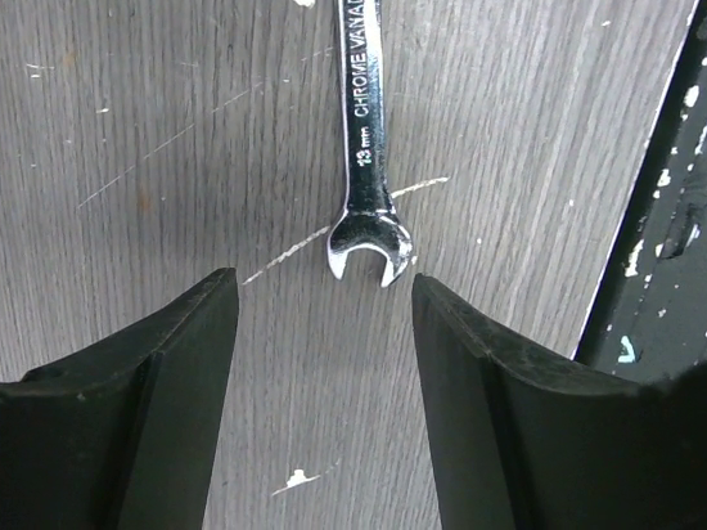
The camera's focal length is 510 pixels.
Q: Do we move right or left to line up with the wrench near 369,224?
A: Right for the wrench near 369,224.
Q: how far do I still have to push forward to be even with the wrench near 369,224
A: It's 24 millimeters.
